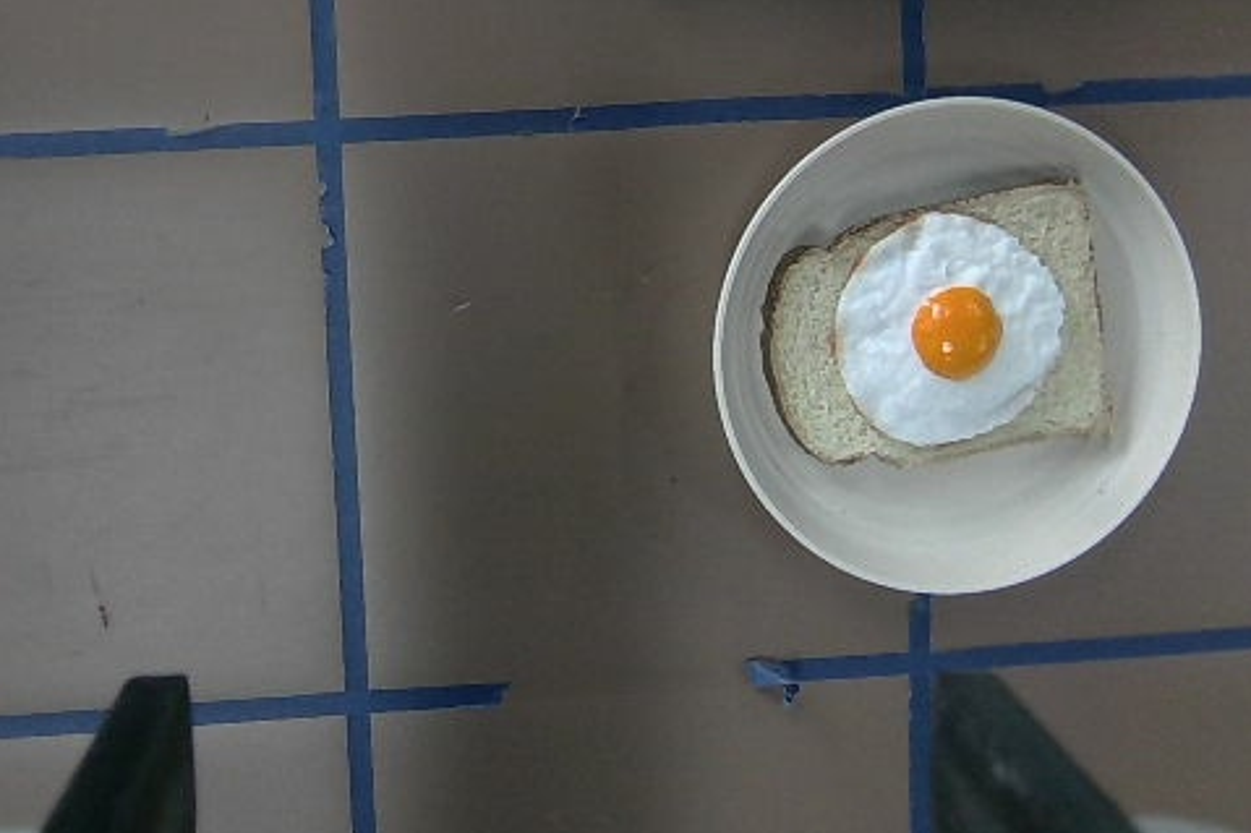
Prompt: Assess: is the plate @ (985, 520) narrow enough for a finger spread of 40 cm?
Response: yes

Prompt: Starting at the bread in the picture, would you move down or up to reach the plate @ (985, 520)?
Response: down

